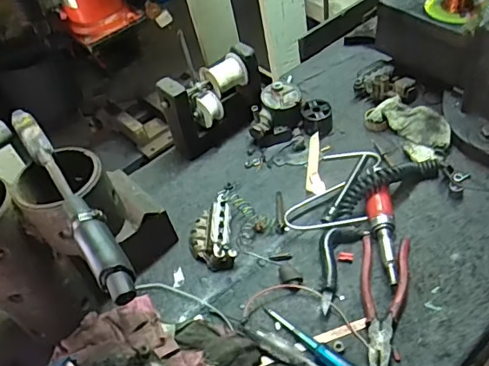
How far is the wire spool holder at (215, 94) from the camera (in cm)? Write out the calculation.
Edge pixels: (166, 122), (261, 77)
True size parallel to the image plane ~ 16.8 cm
Size in the image = sqrt((261 - 166)**2 + (122 - 77)**2) = 105 px
Focal length ~ 500 px
Distance from the camera = focal length * true size / size in the image = 500 * 16.8 / 105 = 80.0 cm
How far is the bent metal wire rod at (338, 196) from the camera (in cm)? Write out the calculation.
Edge pixels: (279, 227), (380, 156)
True size parallel to the image plane ~ 18.7 cm
Size in the image = sqrt((380 - 279)**2 + (227 - 156)**2) = 123 px
Distance from the camera = focal length * true size / size in the image = 500 * 18.7 / 123 = 76.0 cm
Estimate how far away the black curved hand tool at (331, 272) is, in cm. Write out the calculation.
Edge pixels: (361, 228), (321, 313)
True size parallel to the image plane ~ 12.9 cm
Size in the image = sqrt((361 - 321)**2 + (313 - 228)**2) = 94 px
Distance from the camera = focal length * true size / size in the image = 500 * 12.9 / 94 = 68.6 cm
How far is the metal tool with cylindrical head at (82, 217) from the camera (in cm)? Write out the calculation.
Edge pixels: (26, 112), (129, 302)
True size parallel to the image plane ~ 20.4 cm
Size in the image = sqrt((129 - 26)**2 + (302 - 112)**2) = 216 px
Distance from the camera = focal length * true size / size in the image = 500 * 20.4 / 216 = 47.2 cm
